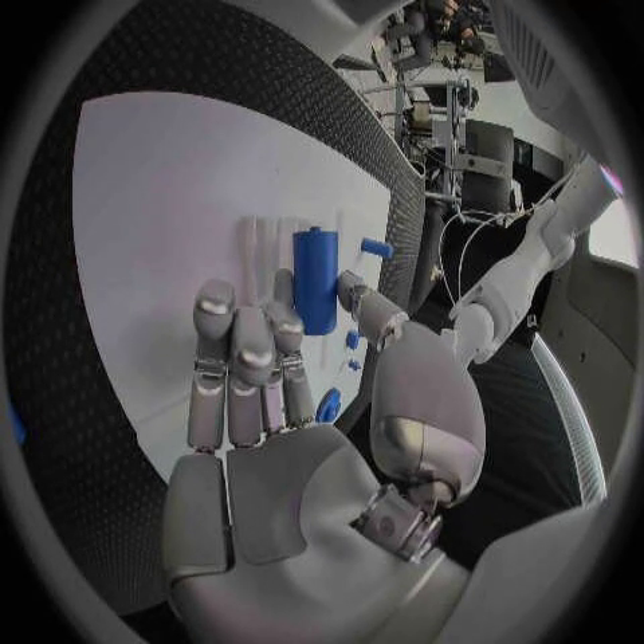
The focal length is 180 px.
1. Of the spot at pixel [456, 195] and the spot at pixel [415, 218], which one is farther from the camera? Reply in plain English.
The spot at pixel [456, 195] is the farther one.
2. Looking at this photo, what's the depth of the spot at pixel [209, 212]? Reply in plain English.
It's 101 mm away.
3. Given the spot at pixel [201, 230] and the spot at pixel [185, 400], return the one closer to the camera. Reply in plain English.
The spot at pixel [201, 230] is closer.
